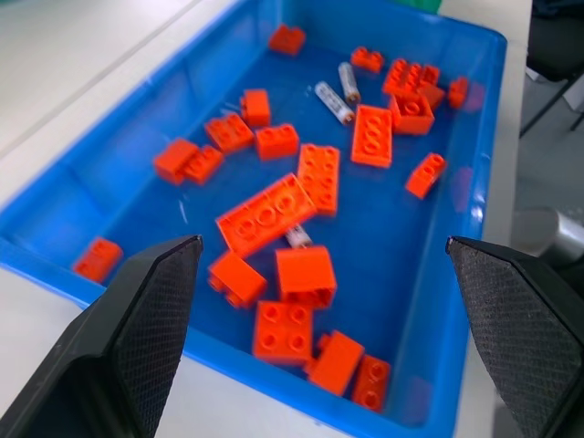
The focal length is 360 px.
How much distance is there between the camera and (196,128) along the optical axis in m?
0.289

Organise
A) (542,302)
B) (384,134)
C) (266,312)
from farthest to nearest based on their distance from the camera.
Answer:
(384,134) → (266,312) → (542,302)

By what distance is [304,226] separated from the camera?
0.816 ft

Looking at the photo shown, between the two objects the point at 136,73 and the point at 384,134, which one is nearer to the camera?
the point at 384,134

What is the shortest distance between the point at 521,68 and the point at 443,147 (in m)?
0.191

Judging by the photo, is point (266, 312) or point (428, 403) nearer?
point (428, 403)

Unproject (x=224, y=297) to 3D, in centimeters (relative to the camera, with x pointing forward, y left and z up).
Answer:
(21.7, 4.1, -4.7)

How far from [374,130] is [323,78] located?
90 mm

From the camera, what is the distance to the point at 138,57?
1.132ft

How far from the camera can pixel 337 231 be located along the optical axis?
0.249 meters

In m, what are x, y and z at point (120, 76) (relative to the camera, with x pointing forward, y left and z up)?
(0.326, 0.157, 0.133)

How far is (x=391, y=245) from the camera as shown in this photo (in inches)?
9.68

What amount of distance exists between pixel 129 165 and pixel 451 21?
0.982ft

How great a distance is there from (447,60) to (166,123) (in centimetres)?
26.6

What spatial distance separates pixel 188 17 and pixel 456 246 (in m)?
0.402

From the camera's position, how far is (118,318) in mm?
60

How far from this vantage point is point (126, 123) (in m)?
0.223

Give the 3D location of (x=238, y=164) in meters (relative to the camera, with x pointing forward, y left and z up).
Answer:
(0.273, 0.041, 0.042)

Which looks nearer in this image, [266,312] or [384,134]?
[266,312]

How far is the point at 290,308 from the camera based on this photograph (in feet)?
0.650

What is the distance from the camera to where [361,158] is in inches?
10.85

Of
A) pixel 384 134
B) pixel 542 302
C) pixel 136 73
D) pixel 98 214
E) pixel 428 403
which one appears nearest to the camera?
pixel 542 302

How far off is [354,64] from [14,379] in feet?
1.185
